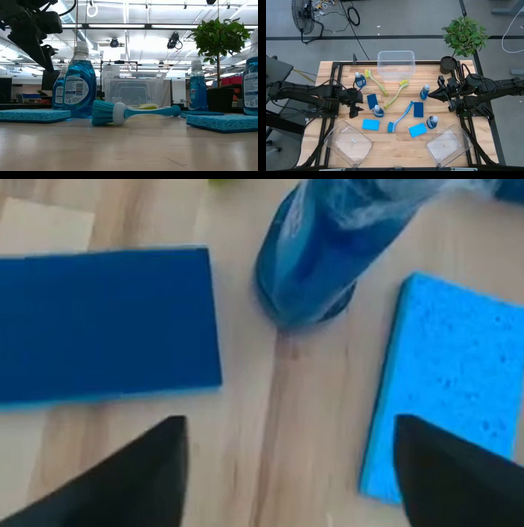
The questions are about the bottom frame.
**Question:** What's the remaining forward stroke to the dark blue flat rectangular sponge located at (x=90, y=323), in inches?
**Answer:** about 4.1 inches

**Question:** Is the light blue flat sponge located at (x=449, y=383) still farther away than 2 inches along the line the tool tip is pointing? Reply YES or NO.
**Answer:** YES

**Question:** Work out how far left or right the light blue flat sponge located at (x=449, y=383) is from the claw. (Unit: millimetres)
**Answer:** right: 78 millimetres

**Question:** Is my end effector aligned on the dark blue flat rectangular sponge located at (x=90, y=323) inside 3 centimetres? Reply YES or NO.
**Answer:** NO

